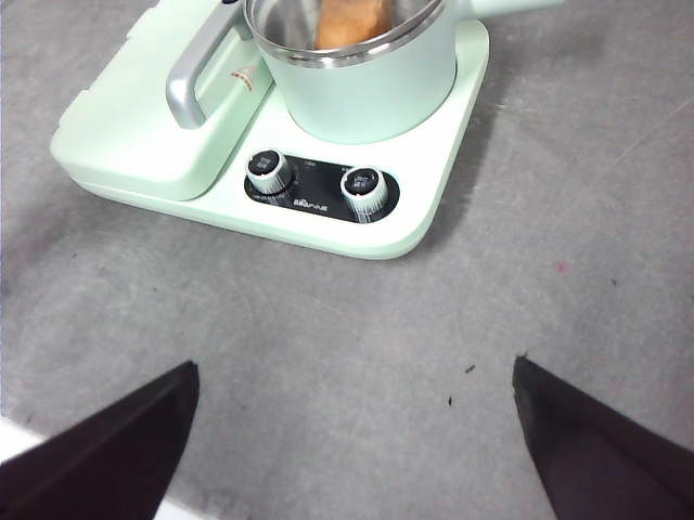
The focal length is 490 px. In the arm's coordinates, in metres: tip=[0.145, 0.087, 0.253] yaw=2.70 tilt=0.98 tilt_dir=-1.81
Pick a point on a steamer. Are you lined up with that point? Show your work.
Steamer: at (358, 76)
Spot straight below the gripper: (457, 501)
Offset right in the picture ≈ -0.027 m
Offset up in the picture ≈ 0.256 m
Picture right, in the arm's axes = (cos(yaw), sin(yaw)) = (cos(2.70), sin(2.70)) = (-0.904, 0.427)
Picture up, in the arm's axes = (-sin(yaw), cos(yaw)) = (-0.427, -0.904)
Move = offset right · picture right + offset up · picture up = -0.027 · (-0.904, 0.427) + 0.256 · (-0.427, -0.904) = (-0.085, -0.243) m
Target = tip + move = (0.145, 0.087) + (-0.085, -0.243) = (0.060, -0.156) m
Length of the move = √((-0.085)² + (-0.243)²) = 0.257 m
Lined up (within 0.02 m)? 0.257 ≥ 0.02, so no
